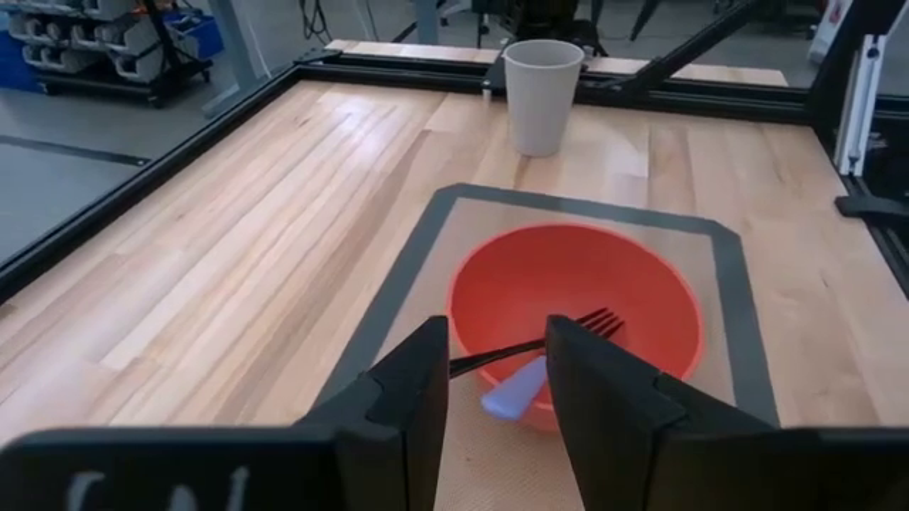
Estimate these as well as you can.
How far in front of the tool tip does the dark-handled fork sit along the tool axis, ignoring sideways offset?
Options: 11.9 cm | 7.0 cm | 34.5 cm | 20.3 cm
20.3 cm
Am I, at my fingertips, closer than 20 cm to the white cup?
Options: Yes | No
No
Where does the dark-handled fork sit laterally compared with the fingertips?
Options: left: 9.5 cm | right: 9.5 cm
right: 9.5 cm
